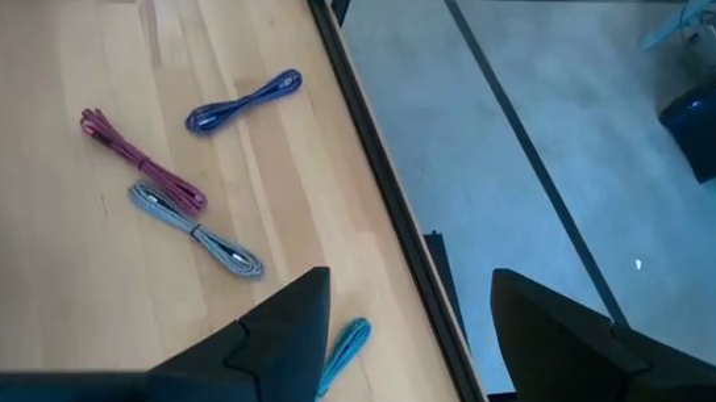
Not the pixel distance, the real one: how far is the spot at (296,36) from the spot at (21,172)?
38.5 cm
Length of the straight line joining the spot at (161,180) and the spot at (417,367)?
35.6 cm
Is the spot at (161,180) further away from the camera than the spot at (570,193)? (Y/N)
N
need distance the spot at (606,272) to the spot at (496,121)
81.3 cm
Along the viewing direction, how far away is the spot at (417,367)?
48.8 cm
Determine whether the spot at (496,121) or the spot at (21,172) is closer to the camera.
The spot at (21,172)
Camera distance of the spot at (296,36)?
64.2 cm
The spot at (606,272) — depth?
177.5 cm
